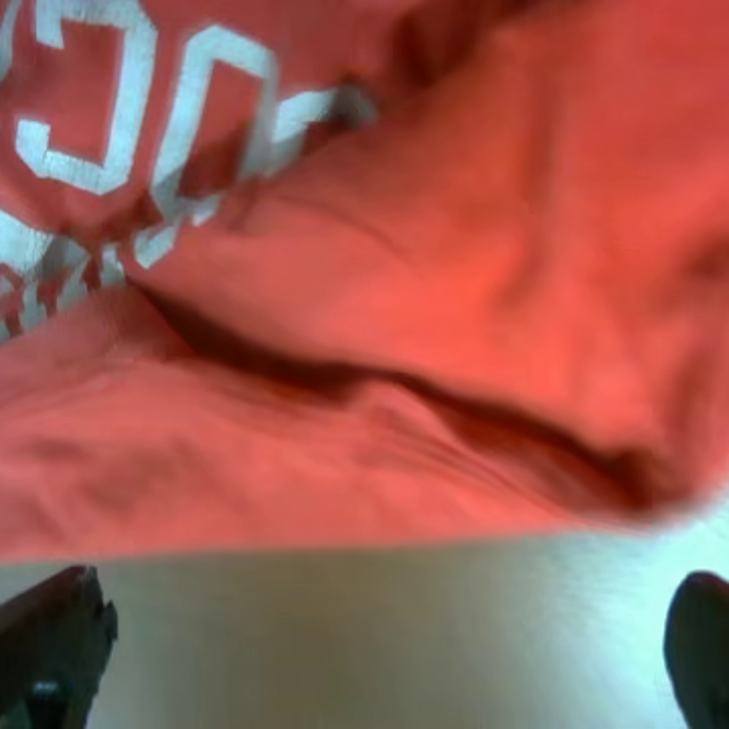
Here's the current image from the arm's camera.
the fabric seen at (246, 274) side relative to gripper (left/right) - Left.
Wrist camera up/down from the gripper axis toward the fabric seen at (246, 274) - Up.
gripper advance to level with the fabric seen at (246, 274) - 8.4 cm.
